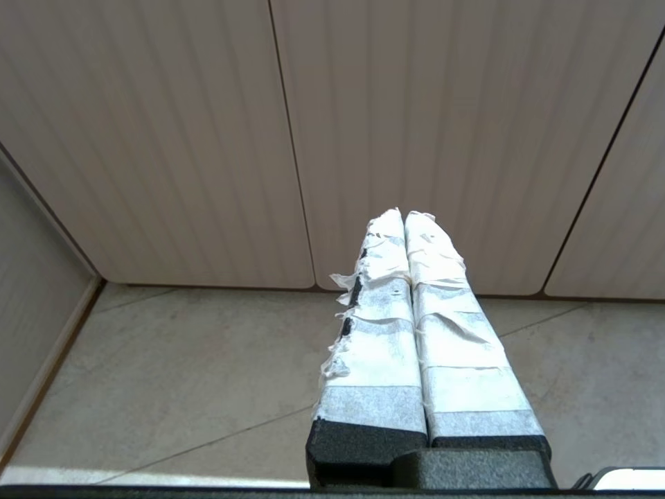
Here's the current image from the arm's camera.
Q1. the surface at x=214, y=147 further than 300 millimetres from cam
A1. Yes.

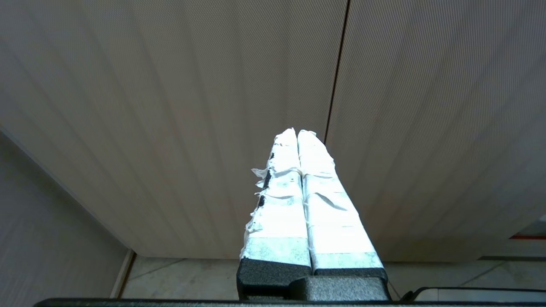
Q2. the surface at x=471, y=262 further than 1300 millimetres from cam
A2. No.

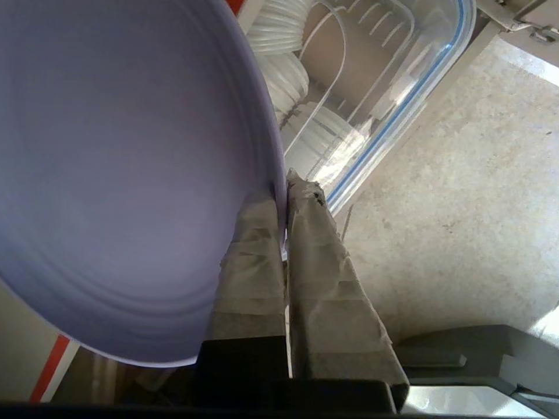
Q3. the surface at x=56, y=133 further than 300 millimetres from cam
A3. No.

